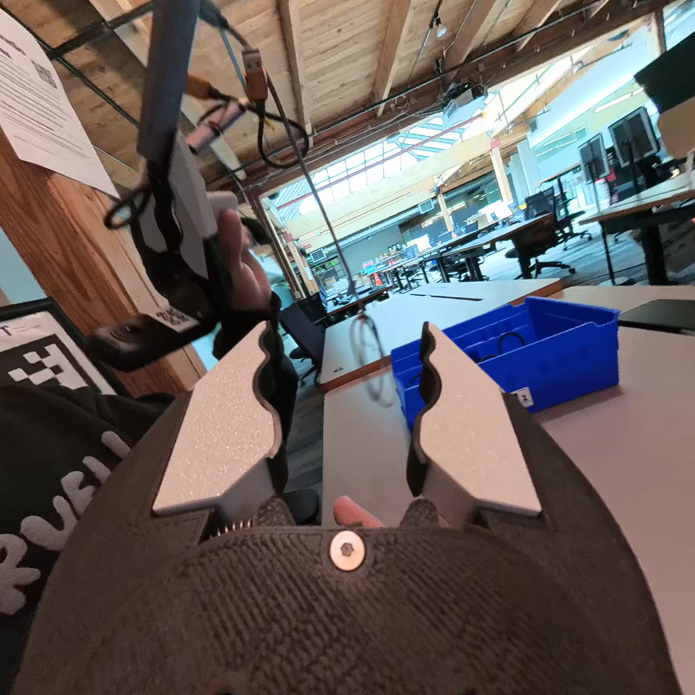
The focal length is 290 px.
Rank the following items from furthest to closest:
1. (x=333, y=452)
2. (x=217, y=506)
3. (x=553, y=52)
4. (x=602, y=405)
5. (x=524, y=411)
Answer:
(x=553, y=52), (x=333, y=452), (x=602, y=405), (x=524, y=411), (x=217, y=506)

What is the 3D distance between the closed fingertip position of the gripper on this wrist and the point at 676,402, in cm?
41.4

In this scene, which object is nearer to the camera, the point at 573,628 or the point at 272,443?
the point at 573,628

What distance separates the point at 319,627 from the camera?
0.042m

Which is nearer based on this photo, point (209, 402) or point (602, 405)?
point (209, 402)

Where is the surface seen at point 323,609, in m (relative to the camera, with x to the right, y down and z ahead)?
(-0.004, 0.039, 0.043)

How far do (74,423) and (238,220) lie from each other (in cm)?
30.9

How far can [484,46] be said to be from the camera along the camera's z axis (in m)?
4.637

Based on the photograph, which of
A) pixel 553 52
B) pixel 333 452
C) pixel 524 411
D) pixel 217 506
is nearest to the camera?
pixel 217 506

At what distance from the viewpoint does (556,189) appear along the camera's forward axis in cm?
467.2

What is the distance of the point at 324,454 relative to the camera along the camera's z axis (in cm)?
53.1

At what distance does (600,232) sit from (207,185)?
637.2 centimetres

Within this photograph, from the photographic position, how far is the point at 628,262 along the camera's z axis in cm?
296.7

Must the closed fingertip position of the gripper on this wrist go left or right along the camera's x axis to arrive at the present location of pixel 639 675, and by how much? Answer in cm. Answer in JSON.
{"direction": "right", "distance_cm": 4.1}

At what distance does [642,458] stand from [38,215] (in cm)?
113.4

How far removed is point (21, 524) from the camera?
9.88 inches

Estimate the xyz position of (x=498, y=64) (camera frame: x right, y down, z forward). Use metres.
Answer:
(2.452, -4.591, 4.732)

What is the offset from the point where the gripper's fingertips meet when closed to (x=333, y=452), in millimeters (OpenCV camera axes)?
(-26, 203, 371)

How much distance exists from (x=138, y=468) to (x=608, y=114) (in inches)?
295.00

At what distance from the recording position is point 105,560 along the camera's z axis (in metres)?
0.052

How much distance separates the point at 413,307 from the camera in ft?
4.481

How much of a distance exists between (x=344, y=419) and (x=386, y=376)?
191 millimetres

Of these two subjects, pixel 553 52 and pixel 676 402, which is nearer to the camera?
pixel 676 402

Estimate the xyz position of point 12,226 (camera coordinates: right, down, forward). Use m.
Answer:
(-0.766, -0.278, 0.668)

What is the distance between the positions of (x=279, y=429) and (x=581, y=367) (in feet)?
1.455

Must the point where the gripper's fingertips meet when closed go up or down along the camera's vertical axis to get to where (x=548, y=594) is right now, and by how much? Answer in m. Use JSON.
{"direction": "down", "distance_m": 0.052}

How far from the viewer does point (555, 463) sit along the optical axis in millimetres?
69
